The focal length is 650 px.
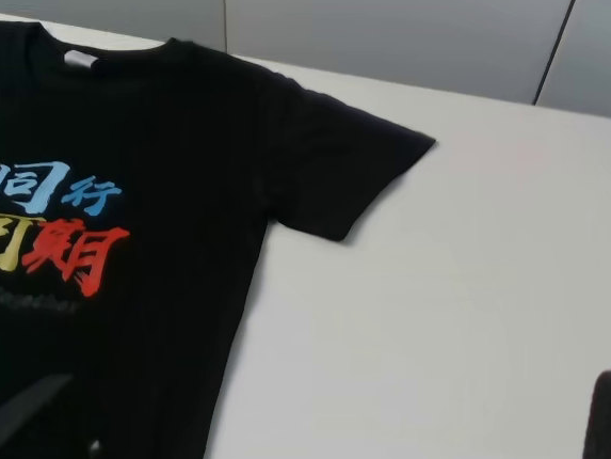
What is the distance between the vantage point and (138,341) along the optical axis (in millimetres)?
443

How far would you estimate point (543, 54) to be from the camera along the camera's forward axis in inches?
27.94

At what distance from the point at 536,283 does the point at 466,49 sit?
0.33m

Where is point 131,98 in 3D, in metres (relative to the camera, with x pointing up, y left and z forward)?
(0.125, 0.167, 0.629)

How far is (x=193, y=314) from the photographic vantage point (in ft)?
1.51

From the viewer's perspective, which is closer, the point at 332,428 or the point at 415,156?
the point at 332,428

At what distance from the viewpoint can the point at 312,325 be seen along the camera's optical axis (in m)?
0.46

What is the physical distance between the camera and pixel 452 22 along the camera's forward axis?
0.71m

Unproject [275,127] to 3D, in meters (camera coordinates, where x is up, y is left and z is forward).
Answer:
(0.096, 0.028, 0.615)

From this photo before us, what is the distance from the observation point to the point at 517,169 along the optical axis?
1.954 ft

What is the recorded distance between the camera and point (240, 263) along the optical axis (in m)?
0.49

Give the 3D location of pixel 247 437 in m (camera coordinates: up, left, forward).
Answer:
(-0.128, 0.035, 0.404)

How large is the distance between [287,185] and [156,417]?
0.23 meters

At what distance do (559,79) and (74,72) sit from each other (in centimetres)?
51.4

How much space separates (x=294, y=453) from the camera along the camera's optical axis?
1.307 ft

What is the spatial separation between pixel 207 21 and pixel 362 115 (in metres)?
0.27

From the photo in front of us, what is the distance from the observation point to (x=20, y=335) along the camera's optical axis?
0.44m

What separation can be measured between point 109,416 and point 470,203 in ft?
1.10

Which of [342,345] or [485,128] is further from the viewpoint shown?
[485,128]

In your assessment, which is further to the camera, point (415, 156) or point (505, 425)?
point (415, 156)

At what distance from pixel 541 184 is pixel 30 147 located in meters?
0.45
